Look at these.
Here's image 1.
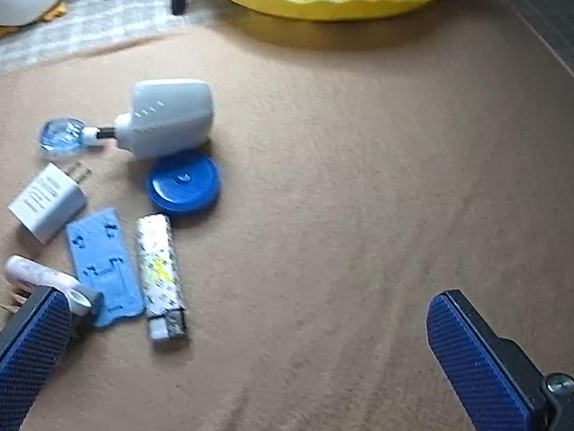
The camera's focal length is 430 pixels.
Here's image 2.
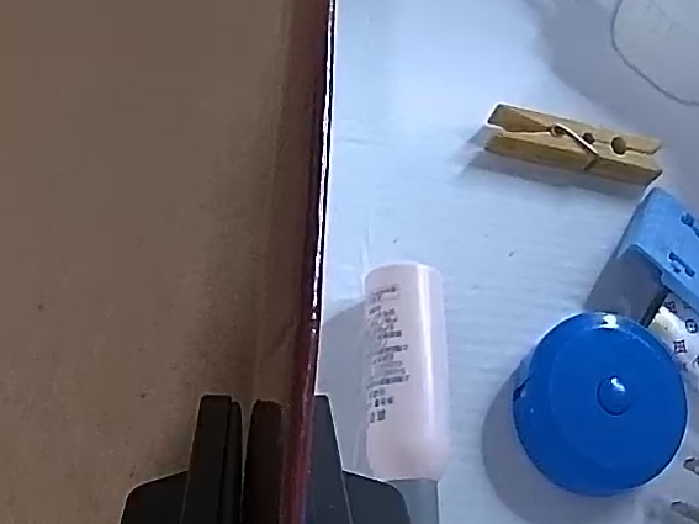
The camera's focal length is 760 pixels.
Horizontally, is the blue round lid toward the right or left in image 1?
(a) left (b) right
a

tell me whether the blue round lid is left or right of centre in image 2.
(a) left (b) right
b

